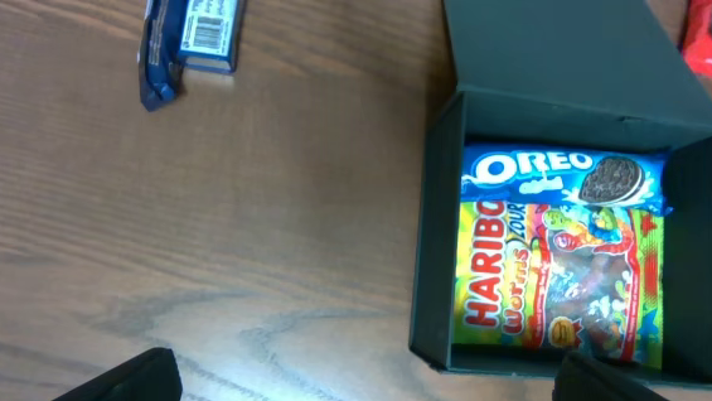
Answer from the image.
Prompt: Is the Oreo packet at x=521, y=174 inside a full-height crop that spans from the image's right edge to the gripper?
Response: yes

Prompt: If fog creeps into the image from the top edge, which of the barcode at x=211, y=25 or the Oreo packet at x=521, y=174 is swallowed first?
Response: the barcode

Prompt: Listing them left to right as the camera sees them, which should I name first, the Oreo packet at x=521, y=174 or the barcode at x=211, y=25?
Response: the barcode

